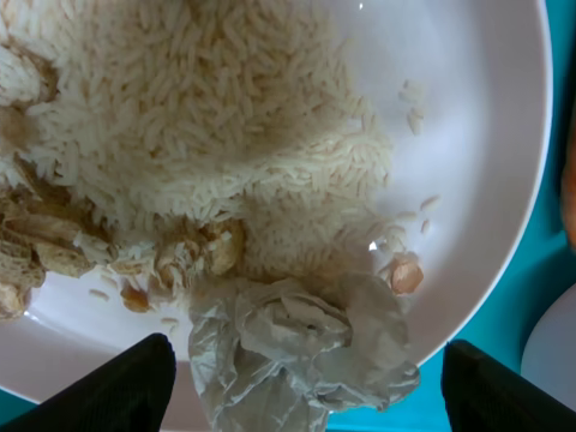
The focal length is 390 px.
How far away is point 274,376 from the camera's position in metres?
0.101

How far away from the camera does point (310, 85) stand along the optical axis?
9.5cm

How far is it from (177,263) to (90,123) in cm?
4.4

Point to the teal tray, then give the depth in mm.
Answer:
(514, 313), 136 mm

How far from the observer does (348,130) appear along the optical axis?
10.1 centimetres

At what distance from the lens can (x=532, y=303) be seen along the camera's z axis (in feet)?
0.437

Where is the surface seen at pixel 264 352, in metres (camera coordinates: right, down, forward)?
(-0.006, 0.033, 0.094)

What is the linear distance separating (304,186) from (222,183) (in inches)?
0.86

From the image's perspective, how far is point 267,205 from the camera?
0.356ft

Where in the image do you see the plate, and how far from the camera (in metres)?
(489, 143), 0.097 metres

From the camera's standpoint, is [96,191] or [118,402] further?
[96,191]

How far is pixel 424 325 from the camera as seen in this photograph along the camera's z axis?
0.392ft

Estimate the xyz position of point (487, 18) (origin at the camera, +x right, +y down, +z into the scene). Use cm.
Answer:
(4.4, -4.3, 8.2)

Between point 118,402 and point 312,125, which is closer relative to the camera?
point 118,402

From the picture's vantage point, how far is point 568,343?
0.115 meters

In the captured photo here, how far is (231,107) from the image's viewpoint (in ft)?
0.300

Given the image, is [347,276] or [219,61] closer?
[219,61]

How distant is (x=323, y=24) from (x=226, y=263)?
0.068m

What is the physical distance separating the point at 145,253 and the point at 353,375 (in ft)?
0.219
